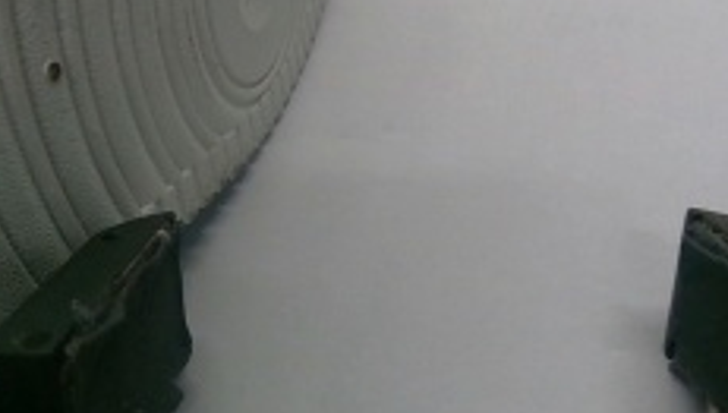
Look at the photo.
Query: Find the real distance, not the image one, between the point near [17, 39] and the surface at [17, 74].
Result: 0.4 cm.
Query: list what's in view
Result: grey ridged object, two dark gripper fingers, pale plain surface
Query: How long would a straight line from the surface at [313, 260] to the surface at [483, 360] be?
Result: 3.4 cm.
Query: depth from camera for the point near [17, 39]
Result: 7.3 cm.
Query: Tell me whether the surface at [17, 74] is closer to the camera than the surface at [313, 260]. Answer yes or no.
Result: Yes.
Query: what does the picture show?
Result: A wrist-camera view of two dark gripper fingers over a plain pale surface, with a grey object with curved concentric ridges at the upper left.
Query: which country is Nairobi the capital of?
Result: Kenya
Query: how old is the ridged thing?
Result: can't tell from a photo
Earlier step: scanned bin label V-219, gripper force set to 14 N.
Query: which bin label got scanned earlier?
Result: V-219
